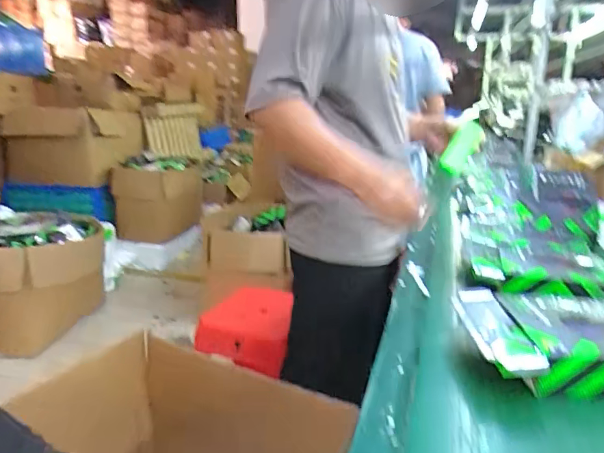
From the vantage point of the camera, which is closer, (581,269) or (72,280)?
(581,269)

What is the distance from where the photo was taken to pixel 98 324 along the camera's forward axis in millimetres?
2188

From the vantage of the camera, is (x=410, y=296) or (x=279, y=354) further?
(x=279, y=354)

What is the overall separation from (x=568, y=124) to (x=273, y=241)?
145.3 centimetres

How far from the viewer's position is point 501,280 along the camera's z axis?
2.532 ft

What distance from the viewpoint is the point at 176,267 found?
8.951ft

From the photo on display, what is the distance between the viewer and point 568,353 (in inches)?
20.54

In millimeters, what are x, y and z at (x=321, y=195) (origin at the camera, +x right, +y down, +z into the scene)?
(41, -66, 980)

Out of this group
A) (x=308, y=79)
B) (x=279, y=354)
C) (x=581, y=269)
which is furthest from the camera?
(x=279, y=354)

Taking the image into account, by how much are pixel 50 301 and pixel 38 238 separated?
0.288 metres

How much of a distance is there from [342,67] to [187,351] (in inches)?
25.91

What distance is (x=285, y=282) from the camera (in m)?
2.058

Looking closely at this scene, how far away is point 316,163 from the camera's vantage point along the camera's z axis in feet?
3.041

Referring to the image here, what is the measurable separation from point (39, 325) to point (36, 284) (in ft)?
0.657

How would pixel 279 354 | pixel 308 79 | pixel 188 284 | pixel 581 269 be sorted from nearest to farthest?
pixel 581 269, pixel 308 79, pixel 279 354, pixel 188 284

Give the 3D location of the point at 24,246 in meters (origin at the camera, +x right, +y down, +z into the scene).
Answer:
(-1.088, 0.076, 1.881)

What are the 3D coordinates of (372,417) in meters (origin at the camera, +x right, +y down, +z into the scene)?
(0.075, 0.203, 0.492)

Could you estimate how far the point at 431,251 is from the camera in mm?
1107

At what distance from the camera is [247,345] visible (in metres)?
1.228

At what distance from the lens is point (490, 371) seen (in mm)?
594

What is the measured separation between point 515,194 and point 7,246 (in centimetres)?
185.6

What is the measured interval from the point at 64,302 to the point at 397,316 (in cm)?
181.7

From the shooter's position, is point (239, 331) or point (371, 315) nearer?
point (371, 315)
